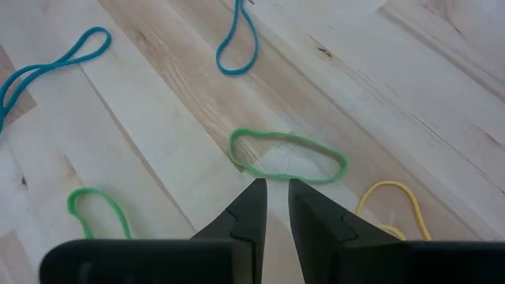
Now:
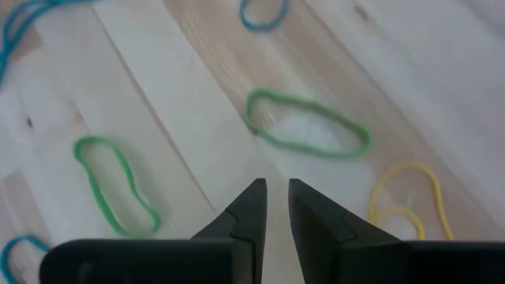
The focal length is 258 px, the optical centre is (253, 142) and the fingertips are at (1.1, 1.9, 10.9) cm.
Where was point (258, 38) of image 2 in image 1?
[234, 82]
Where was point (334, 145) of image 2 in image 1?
[315, 172]
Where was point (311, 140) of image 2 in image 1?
[293, 169]
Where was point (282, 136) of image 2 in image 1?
[266, 168]
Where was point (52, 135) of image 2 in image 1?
[46, 191]
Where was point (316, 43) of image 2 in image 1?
[287, 81]
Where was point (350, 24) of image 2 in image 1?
[315, 62]
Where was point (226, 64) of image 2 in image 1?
[208, 109]
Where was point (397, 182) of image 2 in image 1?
[377, 200]
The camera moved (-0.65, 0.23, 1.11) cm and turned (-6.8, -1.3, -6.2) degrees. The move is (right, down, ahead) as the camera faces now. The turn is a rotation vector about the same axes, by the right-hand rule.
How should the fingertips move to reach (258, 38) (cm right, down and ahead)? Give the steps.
Same point in image 1: (234, 82)
Lens distortion: small
With the camera's turn undone = (234, 82) rotated by (6.8, 1.3, 6.2) degrees = (248, 47)
Parallax in x = 248 - 258 = -10 px
Pixels from centre = 248 - 253 = -5 px
Depth = (focal length × move right - pixels from centre × move ahead) / parallax = (258 × (-0.65) - (-5) × 1.11) / (-10) = (-167.7 - (-5.55)) / (-10) = -162.15 / (-10) = 16.2 cm
Right of the camera = (x - centre x) × depth / focal length = (258 - 253) × 16.2 / 258 = 0.3 cm
Down from the camera = (y - centre y) × depth / focal length = (38 - 142) × 16.2 / 258 = -6.5 cm
Offset = (right, down, depth) - fingertips = (0.3, -6.5, 16.2) - (1.1, 1.9, 10.9) = (-0.8, -8.4, 5.3) cm
Between the fingers? no
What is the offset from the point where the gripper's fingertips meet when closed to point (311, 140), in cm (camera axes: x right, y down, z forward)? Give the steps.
Same point in image 1: (293, 169)
Lens distortion: small
With the camera's turn undone = (293, 169) rotated by (6.8, 1.3, 6.2) degrees = (297, 143)
Parallax in x = 297 - 311 = -14 px
Pixels from centre = 297 - 253 = 44 px
Depth = (focal length × move right - pixels from centre × move ahead) / parallax = (258 × (-0.65) - 44 × 1.11) / (-14) = (-167.7 - 48.84) / (-14) = -216.54 / (-14) = 15.5 cm
Right of the camera = (x - centre x) × depth / focal length = (311 - 253) × 15.5 / 258 = 3.5 cm
Down from the camera = (y - centre y) × depth / focal length = (140 - 142) × 15.5 / 258 = -0.1 cm
Offset = (right, down, depth) - fingertips = (3.5, -0.1, 15.5) - (1.1, 1.9, 10.9) = (2.4, -2.0, 4.6) cm
Between the fingers? no
